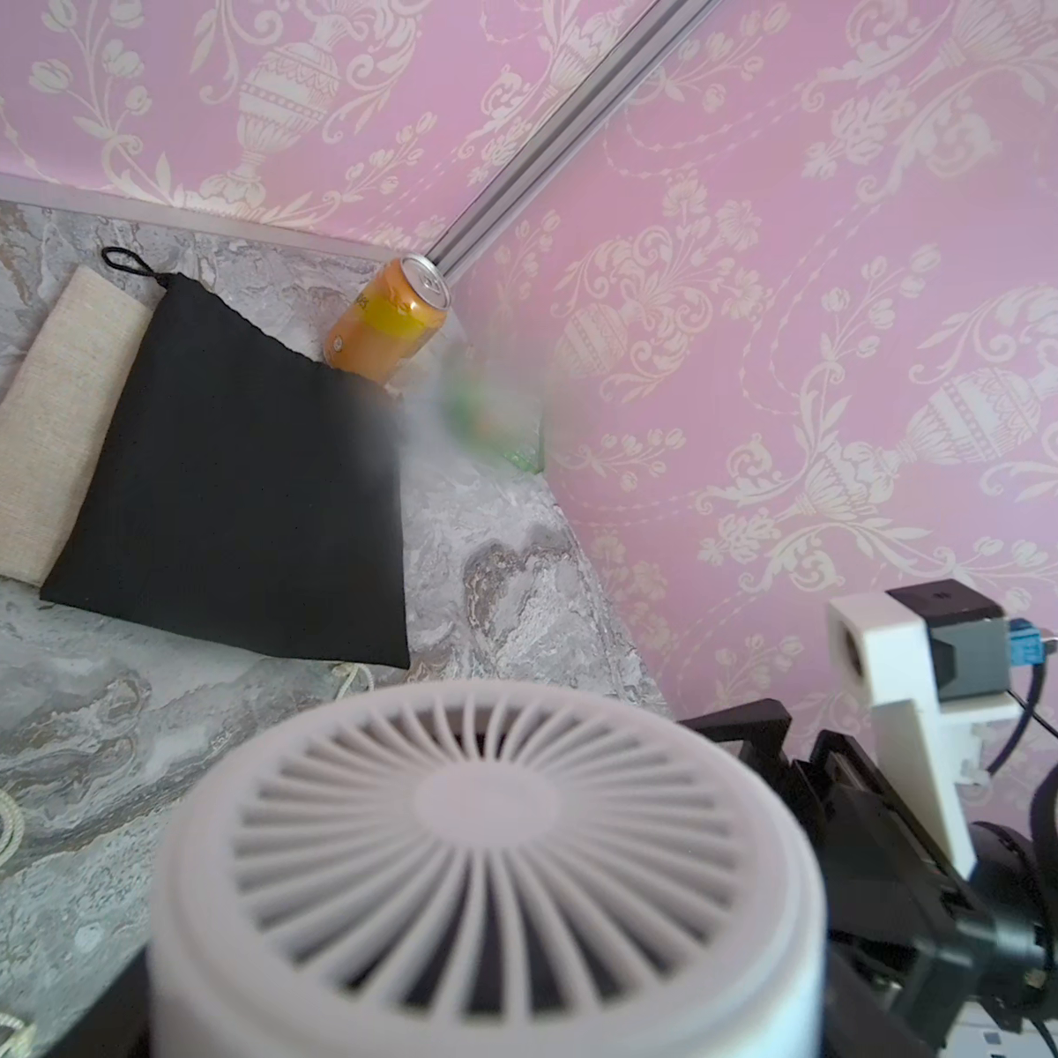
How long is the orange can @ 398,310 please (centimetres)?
11.2cm
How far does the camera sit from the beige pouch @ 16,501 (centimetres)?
30.7cm
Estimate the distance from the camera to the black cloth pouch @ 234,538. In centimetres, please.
37.5cm
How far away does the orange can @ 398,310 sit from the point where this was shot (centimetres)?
47.7cm
